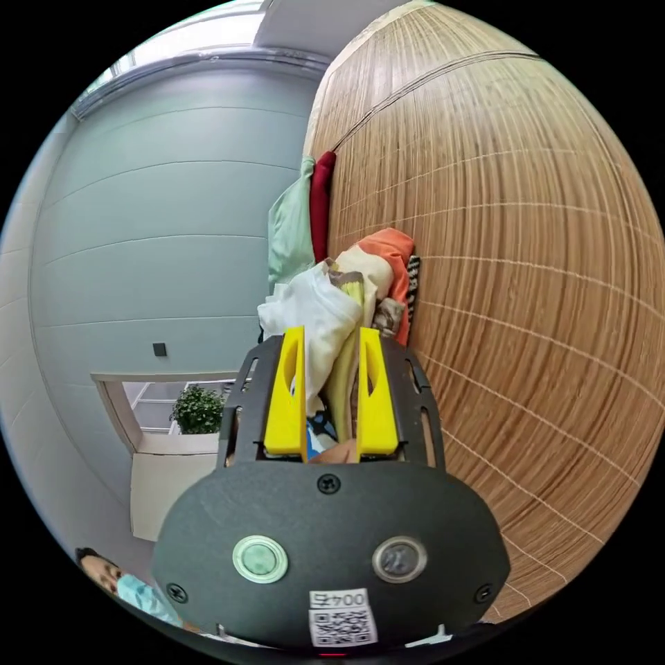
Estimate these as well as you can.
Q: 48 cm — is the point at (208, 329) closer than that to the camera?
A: Nope.
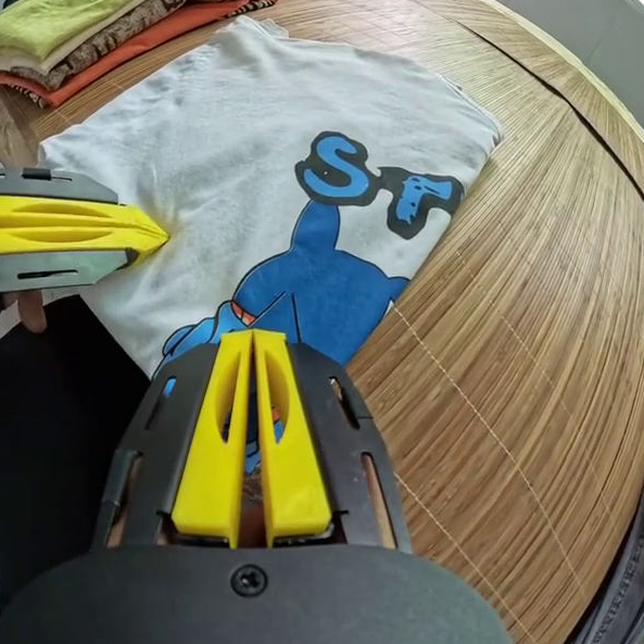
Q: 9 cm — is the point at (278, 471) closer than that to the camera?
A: Yep.
